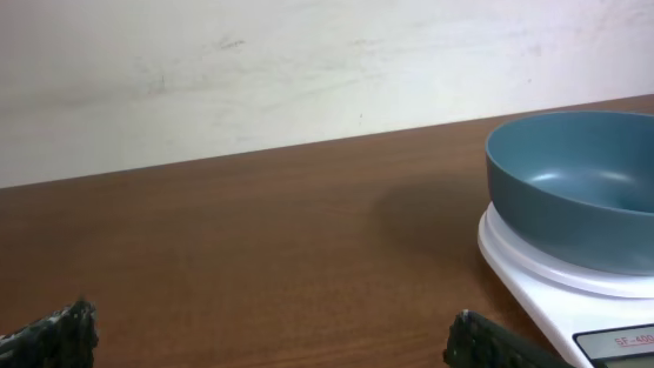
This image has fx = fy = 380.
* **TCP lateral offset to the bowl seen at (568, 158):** Right: 26.8 cm
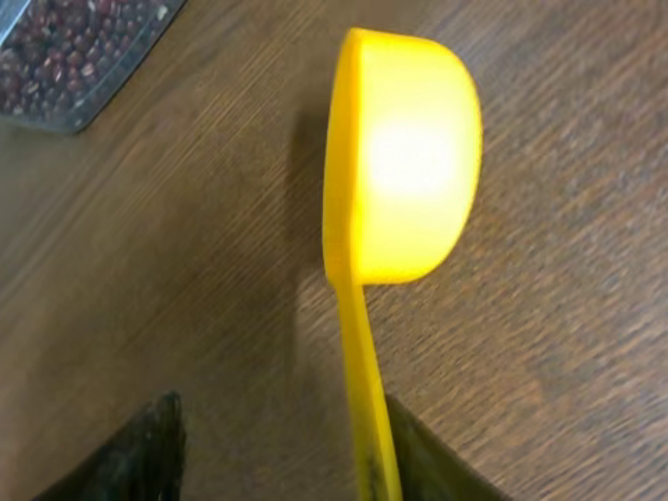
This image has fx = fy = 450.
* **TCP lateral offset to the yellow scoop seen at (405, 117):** Right: 2.9 cm
